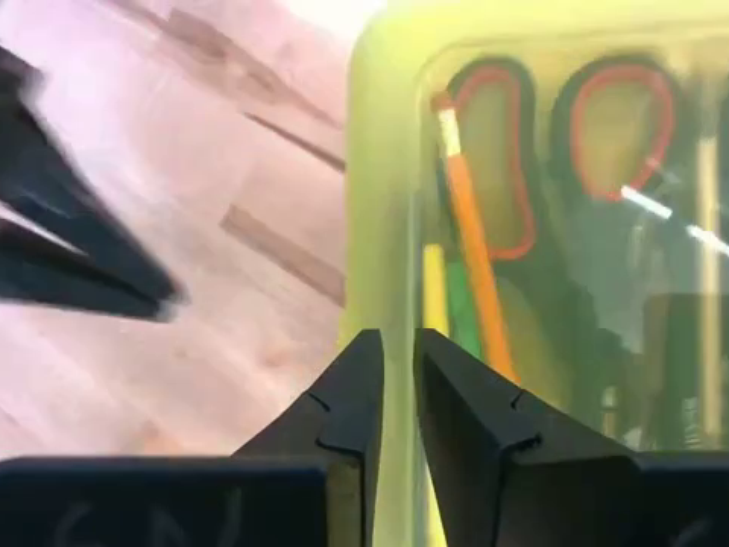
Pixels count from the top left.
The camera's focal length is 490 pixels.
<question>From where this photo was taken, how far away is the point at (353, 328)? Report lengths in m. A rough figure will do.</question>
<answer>The camera is 0.18 m from the point at (353, 328).</answer>
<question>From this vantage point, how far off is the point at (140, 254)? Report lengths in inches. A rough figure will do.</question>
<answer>The camera is 6 in from the point at (140, 254).</answer>
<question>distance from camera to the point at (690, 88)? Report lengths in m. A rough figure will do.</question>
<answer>Roughly 0.15 m.</answer>
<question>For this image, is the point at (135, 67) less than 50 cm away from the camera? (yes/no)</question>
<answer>yes</answer>
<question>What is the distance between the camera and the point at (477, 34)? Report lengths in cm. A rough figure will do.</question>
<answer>I'd say 17 cm.</answer>
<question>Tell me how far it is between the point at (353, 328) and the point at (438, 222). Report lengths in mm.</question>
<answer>~49 mm</answer>
